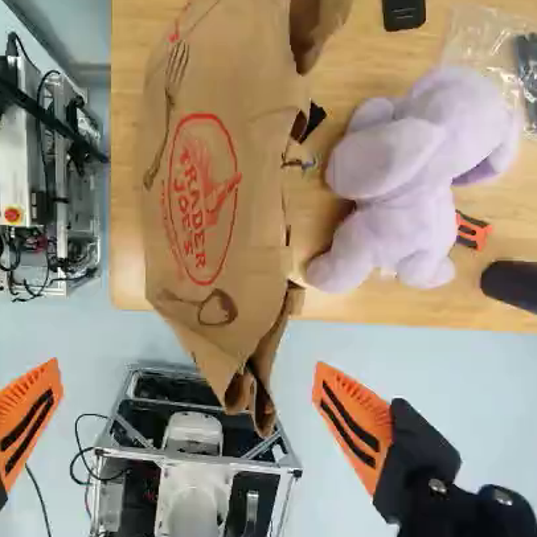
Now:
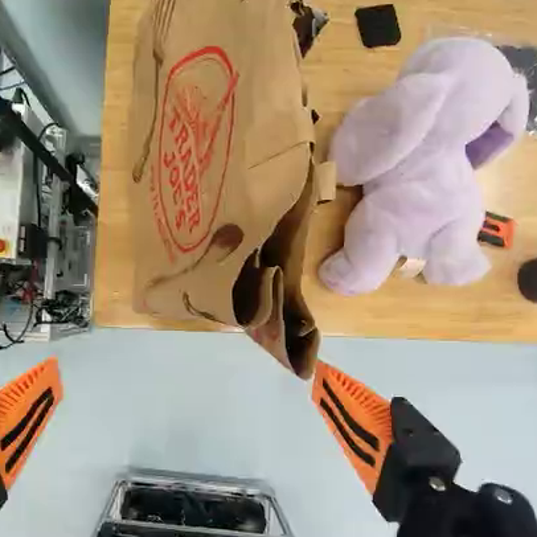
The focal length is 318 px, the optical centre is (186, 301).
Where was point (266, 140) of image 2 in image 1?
[258, 256]
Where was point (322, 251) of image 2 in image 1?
[313, 249]
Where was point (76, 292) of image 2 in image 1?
[83, 240]
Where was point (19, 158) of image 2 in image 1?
[22, 124]
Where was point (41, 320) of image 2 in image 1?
[57, 277]
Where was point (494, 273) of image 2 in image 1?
[459, 276]
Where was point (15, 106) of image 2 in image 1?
[10, 60]
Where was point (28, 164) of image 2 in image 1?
[31, 126]
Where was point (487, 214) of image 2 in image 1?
[466, 220]
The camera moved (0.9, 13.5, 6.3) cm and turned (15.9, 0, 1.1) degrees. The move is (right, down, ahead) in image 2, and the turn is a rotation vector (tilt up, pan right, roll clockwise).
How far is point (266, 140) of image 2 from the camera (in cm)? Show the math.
In image 1: (258, 256)
Lens distortion: small
Without the rotation = (258, 256) rotated by (-15.9, 0, -1.1) degrees = (258, 343)
Parallax in y = 343 − 140 = 203 px
Pixels from centre = 343 − 301 = 42 px
Depth = (focal length × move down − pixels from centre × move ahead) / parallax = (318 × 13.5 − 42 × 6.3) / 203 = (4293 − 264.6) / 203 = 4028.4 / 203 = 19.8 cm
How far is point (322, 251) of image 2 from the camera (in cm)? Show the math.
In image 1: (313, 249)
Lens distortion: small
Without the rotation = (313, 249) rotated by (-15.9, 0, -1.1) degrees = (312, 335)
Parallax in y = 335 − 251 = 84 px
Pixels from centre = 335 − 301 = 34 px
Depth = (focal length × move down − pixels from centre × move ahead) / parallax = (318 × 13.5 − 34 × 6.3) / 84 = (4293 − 214.2) / 84 = 4078.8 / 84 = 48.6 cm
